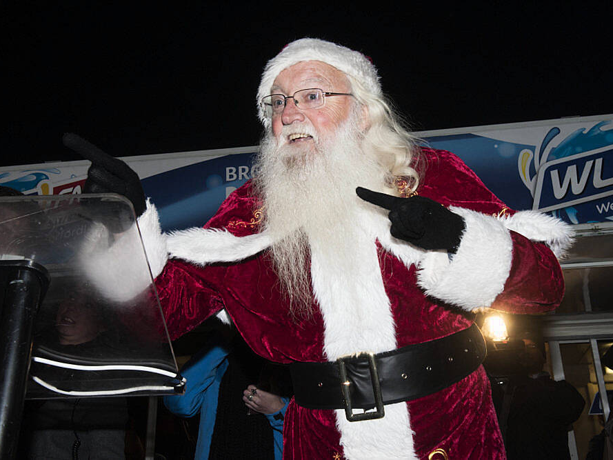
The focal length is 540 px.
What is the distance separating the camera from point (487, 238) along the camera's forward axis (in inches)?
55.2

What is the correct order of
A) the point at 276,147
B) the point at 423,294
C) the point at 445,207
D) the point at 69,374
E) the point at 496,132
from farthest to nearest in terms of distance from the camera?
1. the point at 496,132
2. the point at 276,147
3. the point at 423,294
4. the point at 445,207
5. the point at 69,374

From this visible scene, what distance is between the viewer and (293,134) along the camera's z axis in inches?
78.1

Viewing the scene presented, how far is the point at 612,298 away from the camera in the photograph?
14.6ft

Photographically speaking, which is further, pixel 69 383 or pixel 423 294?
pixel 423 294

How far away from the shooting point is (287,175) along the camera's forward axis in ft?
6.64

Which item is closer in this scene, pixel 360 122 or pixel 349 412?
pixel 349 412

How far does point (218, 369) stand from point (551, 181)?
2415 mm

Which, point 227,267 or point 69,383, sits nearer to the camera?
point 69,383

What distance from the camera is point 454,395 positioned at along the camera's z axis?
159 cm

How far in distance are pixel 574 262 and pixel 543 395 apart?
1106 millimetres

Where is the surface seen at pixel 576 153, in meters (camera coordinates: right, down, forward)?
(1.76, -0.50, 3.44)

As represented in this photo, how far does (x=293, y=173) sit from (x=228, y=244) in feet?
1.25

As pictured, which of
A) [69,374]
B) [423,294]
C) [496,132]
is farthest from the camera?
[496,132]

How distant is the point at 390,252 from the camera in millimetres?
1718

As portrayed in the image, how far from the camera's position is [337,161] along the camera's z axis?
1950 mm

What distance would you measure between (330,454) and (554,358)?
349 centimetres

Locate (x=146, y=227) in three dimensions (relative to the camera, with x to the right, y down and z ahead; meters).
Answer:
(-0.47, -0.01, 1.59)

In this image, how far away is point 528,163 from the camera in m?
3.47

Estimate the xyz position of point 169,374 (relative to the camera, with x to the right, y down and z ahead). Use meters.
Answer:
(-0.29, 0.31, 1.14)

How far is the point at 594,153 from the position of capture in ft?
11.3

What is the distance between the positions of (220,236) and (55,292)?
84 centimetres

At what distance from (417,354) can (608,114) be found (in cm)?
270
